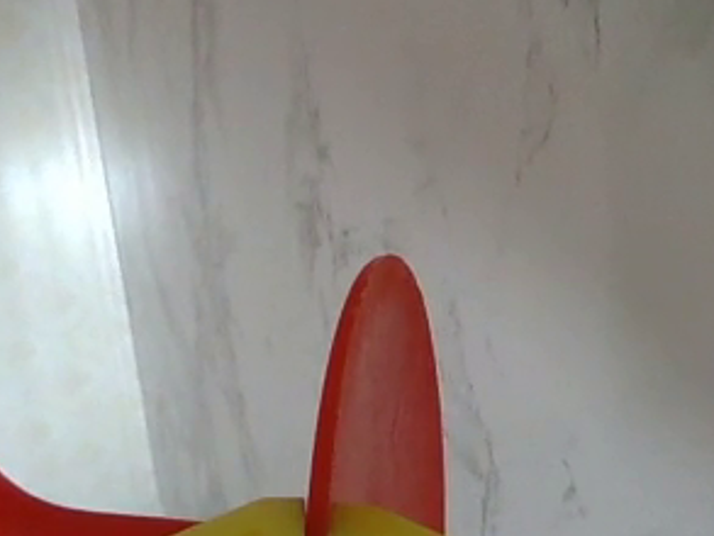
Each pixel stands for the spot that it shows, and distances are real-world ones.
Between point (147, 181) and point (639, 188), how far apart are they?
1.318ft

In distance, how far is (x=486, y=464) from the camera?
28.9 centimetres

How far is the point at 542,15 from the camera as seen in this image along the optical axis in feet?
0.72

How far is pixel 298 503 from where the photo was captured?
9.1cm

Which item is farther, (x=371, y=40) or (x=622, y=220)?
(x=371, y=40)

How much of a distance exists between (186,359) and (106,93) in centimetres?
17.9

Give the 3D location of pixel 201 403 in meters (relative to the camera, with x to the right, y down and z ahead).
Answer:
(-0.094, 0.081, 0.572)

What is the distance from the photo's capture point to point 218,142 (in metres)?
0.43

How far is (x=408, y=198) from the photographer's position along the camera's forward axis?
0.29 metres

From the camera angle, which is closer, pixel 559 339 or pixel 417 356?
pixel 417 356

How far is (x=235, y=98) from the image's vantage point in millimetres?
403

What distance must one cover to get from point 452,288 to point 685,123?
0.11 m

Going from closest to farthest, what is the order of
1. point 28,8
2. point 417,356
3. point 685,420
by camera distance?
point 417,356, point 685,420, point 28,8

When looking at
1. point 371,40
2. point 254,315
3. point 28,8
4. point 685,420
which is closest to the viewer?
point 685,420

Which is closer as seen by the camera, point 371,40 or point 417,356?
point 417,356

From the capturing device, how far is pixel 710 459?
0.21 metres

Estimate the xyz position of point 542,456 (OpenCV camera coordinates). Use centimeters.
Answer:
(5.0, 5.1, 26.2)

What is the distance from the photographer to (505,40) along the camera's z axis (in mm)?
234

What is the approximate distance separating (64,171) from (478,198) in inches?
17.99

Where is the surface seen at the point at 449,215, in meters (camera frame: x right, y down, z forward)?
(0.026, -0.015, 0.275)

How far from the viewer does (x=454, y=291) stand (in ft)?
0.93

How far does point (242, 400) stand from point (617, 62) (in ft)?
1.09

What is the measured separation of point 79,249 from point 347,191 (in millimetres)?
390
